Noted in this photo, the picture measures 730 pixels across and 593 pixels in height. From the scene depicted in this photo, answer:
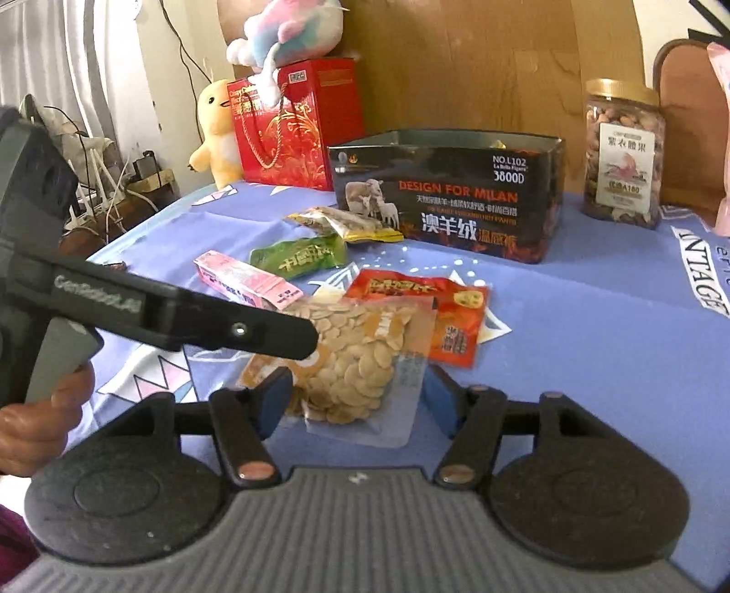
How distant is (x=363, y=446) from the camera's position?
138 millimetres

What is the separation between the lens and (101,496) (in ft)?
0.128

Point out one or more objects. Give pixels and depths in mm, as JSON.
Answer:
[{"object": "red snack packet", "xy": [442, 316], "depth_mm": 190}, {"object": "open black tin", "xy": [452, 201], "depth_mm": 247}, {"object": "green packet", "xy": [301, 256], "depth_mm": 272}, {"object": "nut jar", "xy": [623, 155], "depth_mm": 236}, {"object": "pink box", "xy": [247, 278], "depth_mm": 236}, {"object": "yellow-edged packet", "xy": [347, 224], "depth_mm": 268}]

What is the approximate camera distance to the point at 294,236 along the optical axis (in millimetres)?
333

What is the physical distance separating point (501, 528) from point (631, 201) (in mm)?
357

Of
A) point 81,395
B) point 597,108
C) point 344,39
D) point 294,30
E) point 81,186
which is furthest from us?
point 81,186

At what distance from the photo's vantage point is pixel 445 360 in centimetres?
16.7

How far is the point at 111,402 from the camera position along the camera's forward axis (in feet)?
0.596

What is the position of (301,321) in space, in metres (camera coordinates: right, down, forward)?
(-0.022, 0.012, 0.141)

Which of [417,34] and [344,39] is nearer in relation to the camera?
[417,34]

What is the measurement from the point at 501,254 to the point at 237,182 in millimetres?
497

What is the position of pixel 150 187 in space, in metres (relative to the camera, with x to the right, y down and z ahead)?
(-0.486, -0.252, 0.674)

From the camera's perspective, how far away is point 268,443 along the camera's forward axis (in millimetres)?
146

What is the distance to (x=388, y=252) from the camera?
27.4 cm

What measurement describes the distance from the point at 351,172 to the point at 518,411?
264 millimetres

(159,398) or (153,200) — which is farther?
(153,200)

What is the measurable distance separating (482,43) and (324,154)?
27.0cm

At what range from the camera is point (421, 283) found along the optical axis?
0.219 m
